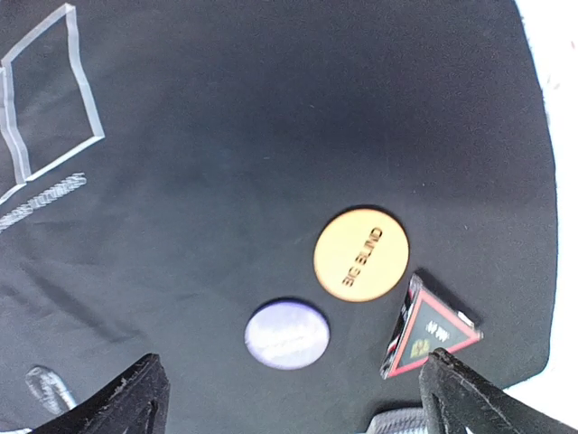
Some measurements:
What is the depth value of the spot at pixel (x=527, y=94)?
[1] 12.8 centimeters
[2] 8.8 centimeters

[1] 12.8 centimeters

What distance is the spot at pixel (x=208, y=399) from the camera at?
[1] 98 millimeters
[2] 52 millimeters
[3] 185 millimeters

[3] 185 millimeters

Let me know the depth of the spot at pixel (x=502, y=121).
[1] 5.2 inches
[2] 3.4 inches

[1] 5.2 inches

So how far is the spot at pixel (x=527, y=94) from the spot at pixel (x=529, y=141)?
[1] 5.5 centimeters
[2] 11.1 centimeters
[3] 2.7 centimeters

[3] 2.7 centimeters

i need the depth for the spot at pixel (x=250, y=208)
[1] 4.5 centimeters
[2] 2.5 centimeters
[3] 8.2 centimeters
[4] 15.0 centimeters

[4] 15.0 centimeters

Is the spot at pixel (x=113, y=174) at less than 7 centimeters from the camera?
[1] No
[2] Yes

[1] No

